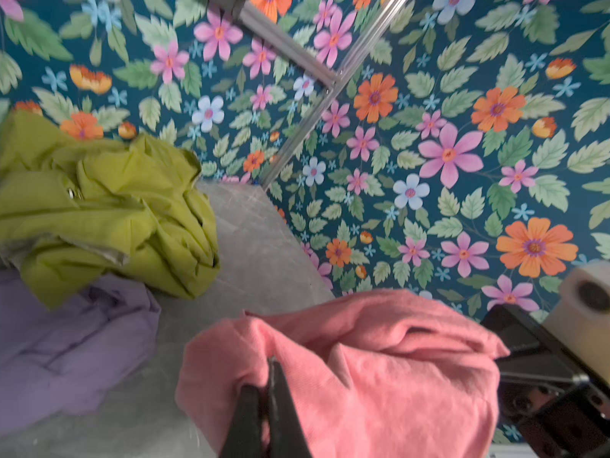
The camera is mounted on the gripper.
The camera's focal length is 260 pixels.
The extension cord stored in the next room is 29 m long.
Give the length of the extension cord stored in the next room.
29 m
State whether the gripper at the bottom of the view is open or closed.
The gripper looks closed.
Need the closer of the pale lilac cloth at [15, 349] and the olive-green cloth at [94, 205] to the camera. Answer in a sentence.
The pale lilac cloth is closer to the camera.
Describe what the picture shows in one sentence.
Pink, green and purple pieces of fabric are seen close up on or near a grey surface, with a dark blue floral-patterned backdrop behind them and part of some robotic equipment at the right.
